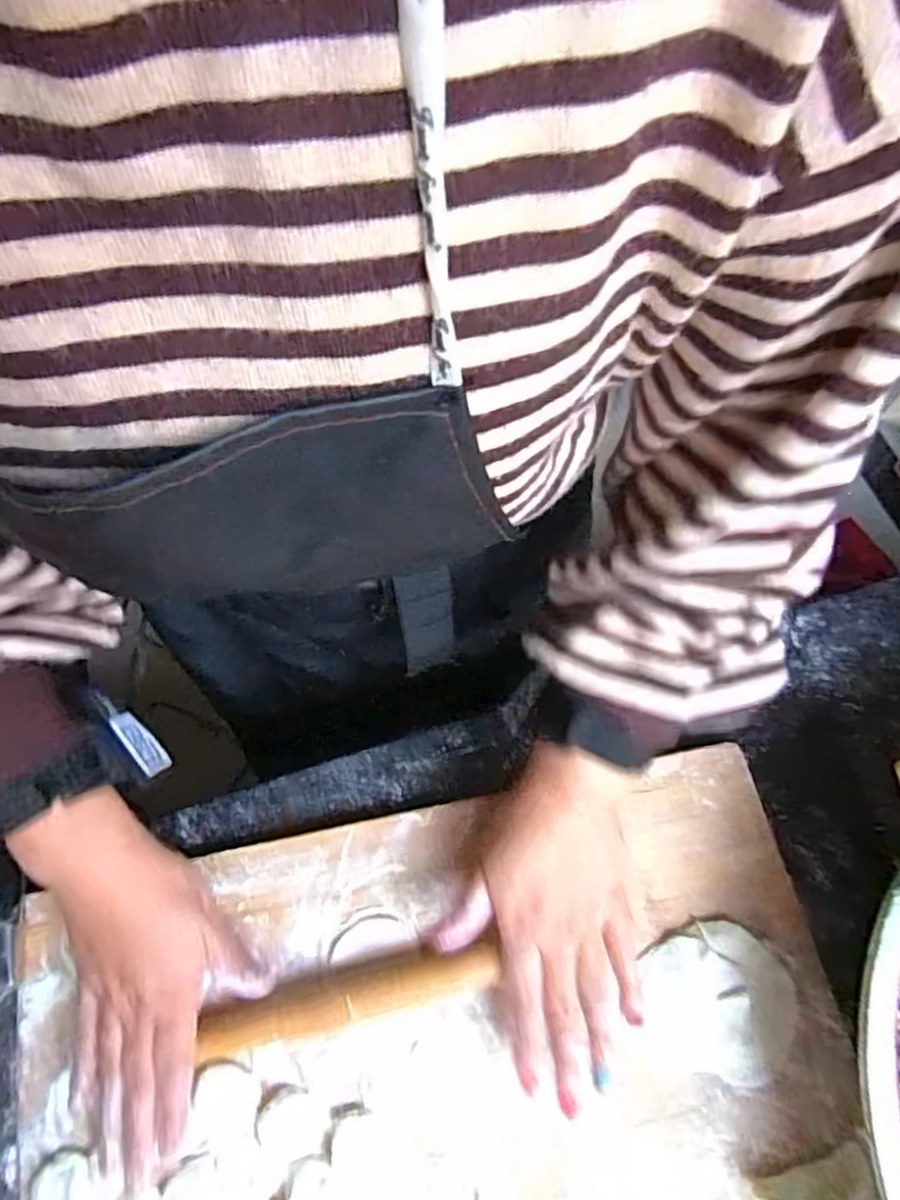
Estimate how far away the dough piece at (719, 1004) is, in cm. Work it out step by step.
Endpoints: (721, 918), (722, 1083)
True size ≈ 9.5 cm
Size in the image = sqrt((722 - 721)^2 + (1083 - 918)^2) = 165 px
Focal length ≈ 710 px
Depth = focal length * true size / size in the image = 710 * 9.5 / 165 = 40.9 cm
